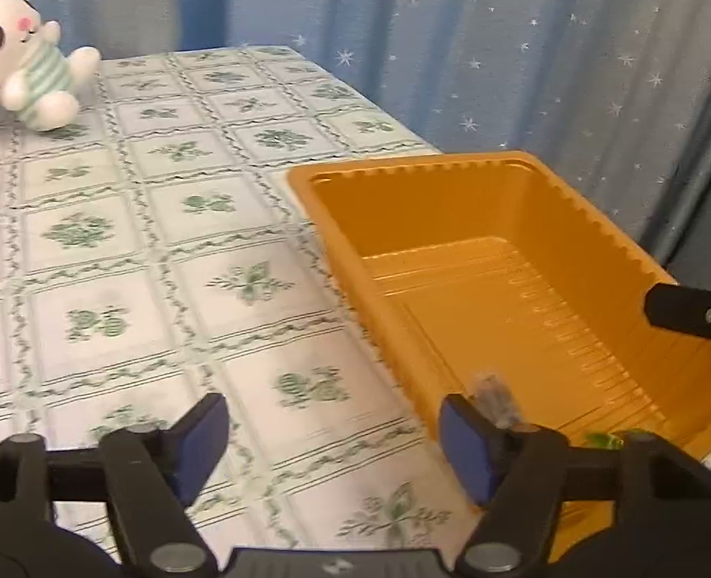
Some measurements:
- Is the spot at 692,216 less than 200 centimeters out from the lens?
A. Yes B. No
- A. Yes
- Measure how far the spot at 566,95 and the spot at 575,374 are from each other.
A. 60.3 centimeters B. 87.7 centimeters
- B. 87.7 centimeters
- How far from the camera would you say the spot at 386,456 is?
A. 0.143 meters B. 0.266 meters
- B. 0.266 meters
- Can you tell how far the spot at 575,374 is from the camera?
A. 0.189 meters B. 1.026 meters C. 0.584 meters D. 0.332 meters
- D. 0.332 meters
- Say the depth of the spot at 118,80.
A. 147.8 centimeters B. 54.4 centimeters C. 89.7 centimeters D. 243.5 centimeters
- B. 54.4 centimeters
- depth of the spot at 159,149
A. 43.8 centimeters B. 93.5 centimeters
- A. 43.8 centimeters
